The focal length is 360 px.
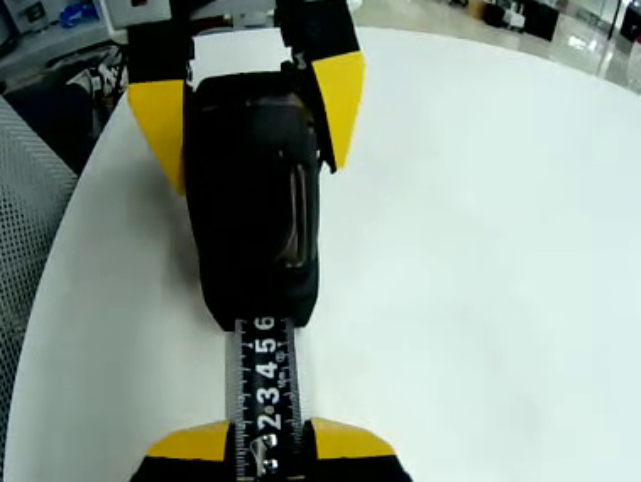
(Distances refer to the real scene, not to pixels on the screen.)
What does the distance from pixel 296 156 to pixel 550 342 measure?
0.15 meters

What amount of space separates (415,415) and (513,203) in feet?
0.51

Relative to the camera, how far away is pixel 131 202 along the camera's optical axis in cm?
19.3

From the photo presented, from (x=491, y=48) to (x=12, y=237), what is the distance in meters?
0.60

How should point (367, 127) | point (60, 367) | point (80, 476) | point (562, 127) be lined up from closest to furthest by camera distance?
point (80, 476)
point (60, 367)
point (367, 127)
point (562, 127)

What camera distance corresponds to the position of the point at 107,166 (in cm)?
21.5

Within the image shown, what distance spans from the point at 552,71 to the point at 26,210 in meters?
0.66

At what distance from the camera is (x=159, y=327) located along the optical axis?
0.473 feet

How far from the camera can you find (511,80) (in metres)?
0.36

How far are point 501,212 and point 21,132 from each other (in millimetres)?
315

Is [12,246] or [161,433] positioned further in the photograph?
[12,246]

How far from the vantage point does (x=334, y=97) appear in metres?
0.13

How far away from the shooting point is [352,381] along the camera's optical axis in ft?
0.45

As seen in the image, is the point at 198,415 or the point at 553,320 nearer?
the point at 198,415

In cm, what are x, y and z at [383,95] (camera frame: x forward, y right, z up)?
(29.0, 5.7, 12.6)

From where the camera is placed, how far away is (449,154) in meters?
0.24

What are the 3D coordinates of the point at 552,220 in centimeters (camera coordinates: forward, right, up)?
(20.8, 16.0, 1.5)

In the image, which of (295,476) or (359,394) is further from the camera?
(359,394)

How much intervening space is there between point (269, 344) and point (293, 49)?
117mm

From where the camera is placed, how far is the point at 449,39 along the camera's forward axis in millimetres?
432

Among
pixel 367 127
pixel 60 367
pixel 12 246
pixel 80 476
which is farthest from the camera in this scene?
pixel 367 127

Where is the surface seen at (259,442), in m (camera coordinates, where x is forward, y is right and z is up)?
(0.101, -0.018, -0.065)

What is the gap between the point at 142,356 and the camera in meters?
0.14
